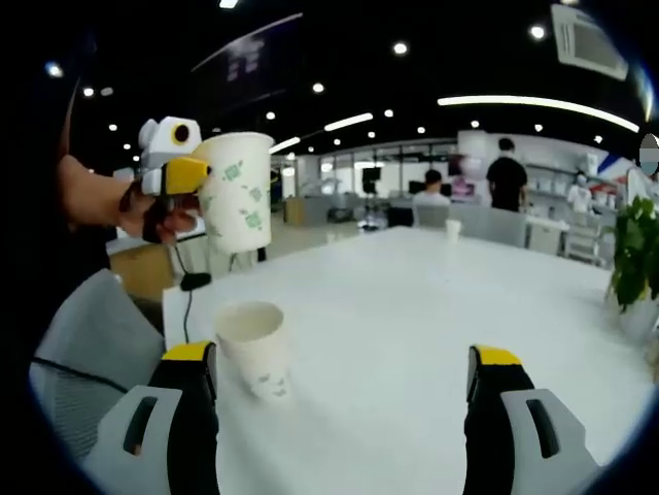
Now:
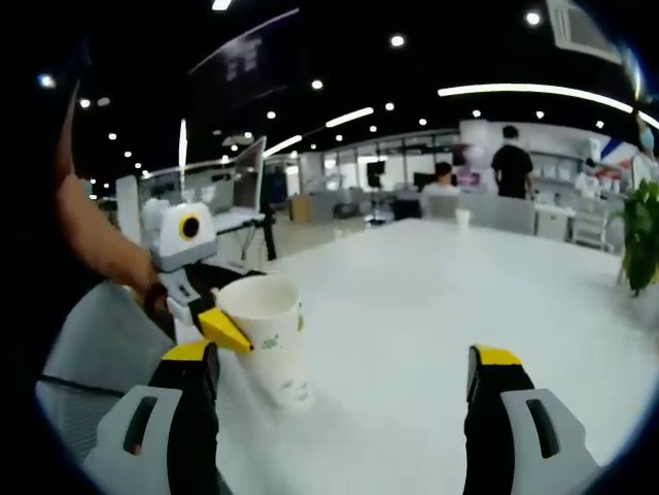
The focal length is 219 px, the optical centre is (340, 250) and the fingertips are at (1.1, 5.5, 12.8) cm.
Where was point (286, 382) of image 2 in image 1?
[263, 376]
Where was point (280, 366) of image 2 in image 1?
[257, 360]
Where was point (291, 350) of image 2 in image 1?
[272, 345]
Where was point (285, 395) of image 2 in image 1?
[263, 389]
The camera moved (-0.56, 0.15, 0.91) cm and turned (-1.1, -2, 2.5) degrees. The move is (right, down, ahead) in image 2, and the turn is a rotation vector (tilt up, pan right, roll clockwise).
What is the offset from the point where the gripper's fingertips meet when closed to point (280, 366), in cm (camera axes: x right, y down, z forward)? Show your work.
In image 1: (257, 360)
Lens distortion: too large to triangulate
Depth by eye ≈ 16.4 cm
Right of the camera ≈ -5.1 cm
Down from the camera ≈ 9.9 cm
Offset = (right, down, depth) - fingertips = (-5.1, 9.9, 16.4) - (1.1, 5.5, 12.8) = (-6.2, 4.4, 3.6) cm
Between the fingers? no
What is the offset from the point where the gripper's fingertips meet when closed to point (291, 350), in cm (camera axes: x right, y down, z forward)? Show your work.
In image 1: (272, 345)
Lens distortion: small
Corrected for the turn = (272, 345) rotated by (1.1, 2, -2.5) degrees = (285, 342)
Shift in y = 342 - 350 = -8 px, too small to triangulate
Depth by eye ≈ 16.6 cm
Right of the camera ≈ -4.0 cm
Down from the camera ≈ 8.3 cm
Offset = (right, down, depth) - fingertips = (-4.0, 8.3, 16.6) - (1.1, 5.5, 12.8) = (-5.1, 2.8, 3.8) cm
Between the fingers? no
